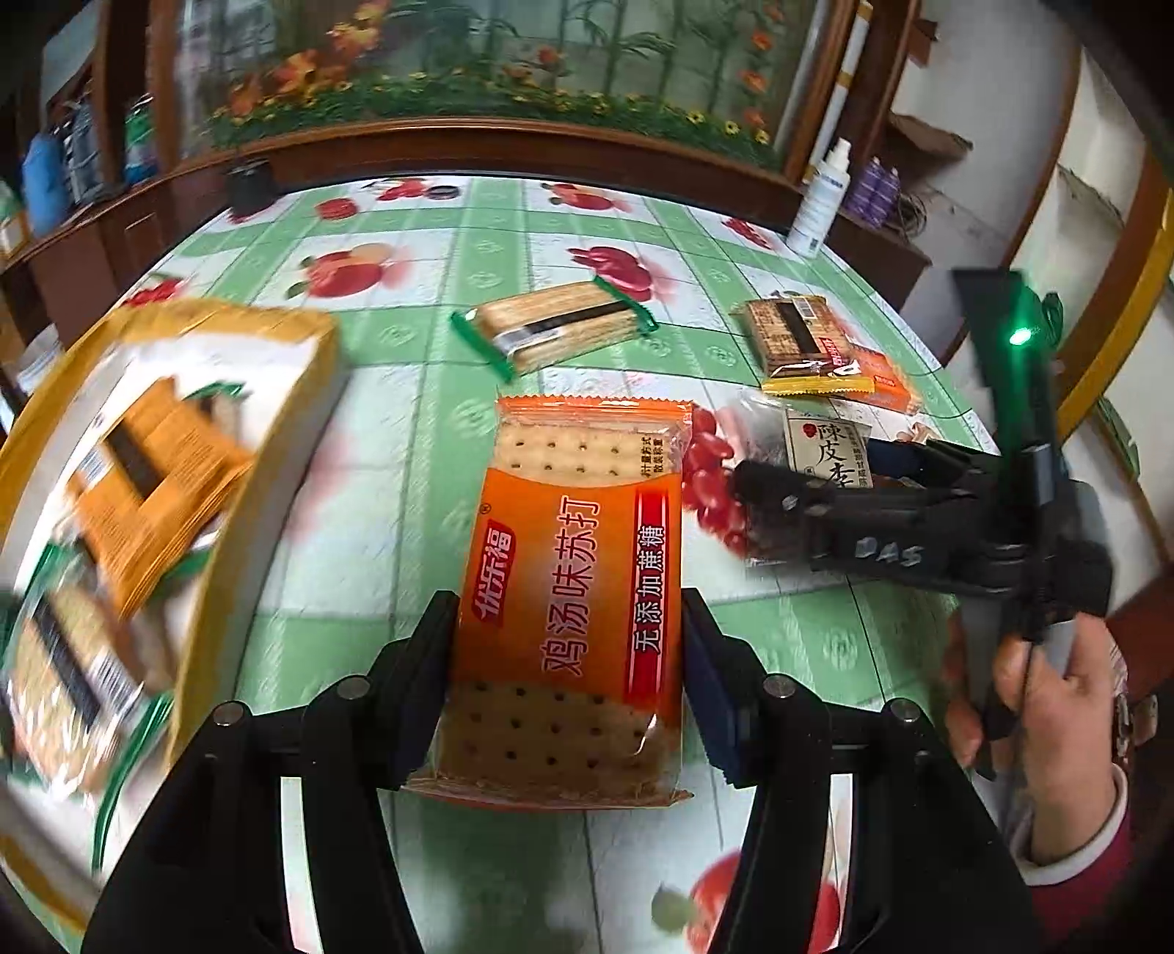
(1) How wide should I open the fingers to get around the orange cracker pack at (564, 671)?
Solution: It measures about 0.052 m.
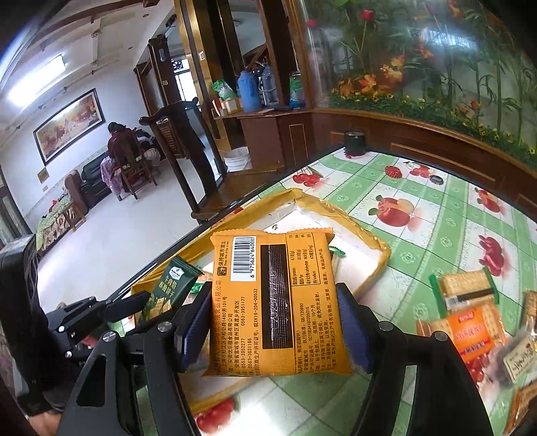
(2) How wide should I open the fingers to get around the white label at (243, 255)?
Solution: It measures about 0.014 m.
